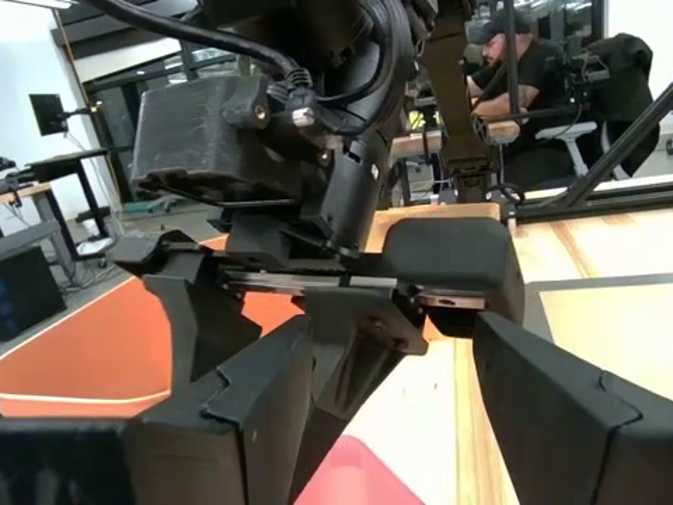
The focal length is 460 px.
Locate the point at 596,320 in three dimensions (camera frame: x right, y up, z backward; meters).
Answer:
(0.245, -0.064, -0.414)

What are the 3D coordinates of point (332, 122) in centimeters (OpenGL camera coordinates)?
(-0.1, 4.6, -16.2)

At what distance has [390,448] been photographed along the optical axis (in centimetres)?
32.0

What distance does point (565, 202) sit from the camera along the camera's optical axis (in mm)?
677

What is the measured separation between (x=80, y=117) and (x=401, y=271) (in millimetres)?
5094

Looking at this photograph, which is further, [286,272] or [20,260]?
[20,260]

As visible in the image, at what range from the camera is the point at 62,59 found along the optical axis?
178.67 inches

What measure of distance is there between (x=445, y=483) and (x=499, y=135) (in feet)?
1.688

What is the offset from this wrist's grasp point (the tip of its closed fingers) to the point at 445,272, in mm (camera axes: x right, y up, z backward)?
(17, 14, -23)

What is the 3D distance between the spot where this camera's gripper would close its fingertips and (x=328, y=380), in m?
0.050

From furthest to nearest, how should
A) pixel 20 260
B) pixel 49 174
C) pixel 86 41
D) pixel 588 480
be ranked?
pixel 86 41, pixel 49 174, pixel 20 260, pixel 588 480

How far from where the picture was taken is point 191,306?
181mm

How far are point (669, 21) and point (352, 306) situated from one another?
329.5 centimetres

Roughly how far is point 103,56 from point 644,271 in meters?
5.222

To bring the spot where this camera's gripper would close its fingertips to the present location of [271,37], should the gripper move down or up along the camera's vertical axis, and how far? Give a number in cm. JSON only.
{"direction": "up", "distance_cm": 10.0}

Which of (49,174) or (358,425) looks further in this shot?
(49,174)

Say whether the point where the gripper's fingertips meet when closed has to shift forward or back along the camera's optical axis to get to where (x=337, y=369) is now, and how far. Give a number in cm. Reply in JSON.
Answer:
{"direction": "forward", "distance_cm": 4.3}

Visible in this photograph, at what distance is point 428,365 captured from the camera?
403 millimetres

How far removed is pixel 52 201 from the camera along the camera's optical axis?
3503 millimetres

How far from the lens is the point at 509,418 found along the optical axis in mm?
85

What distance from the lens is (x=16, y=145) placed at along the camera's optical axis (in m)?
4.115

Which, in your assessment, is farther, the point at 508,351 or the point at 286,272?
the point at 286,272

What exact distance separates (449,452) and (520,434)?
0.250m

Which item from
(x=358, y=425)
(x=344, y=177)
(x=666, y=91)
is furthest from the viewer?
(x=666, y=91)

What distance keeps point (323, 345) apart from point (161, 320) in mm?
348

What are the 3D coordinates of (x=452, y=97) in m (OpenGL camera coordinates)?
(0.143, 0.190, -0.553)

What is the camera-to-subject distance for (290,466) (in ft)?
0.281
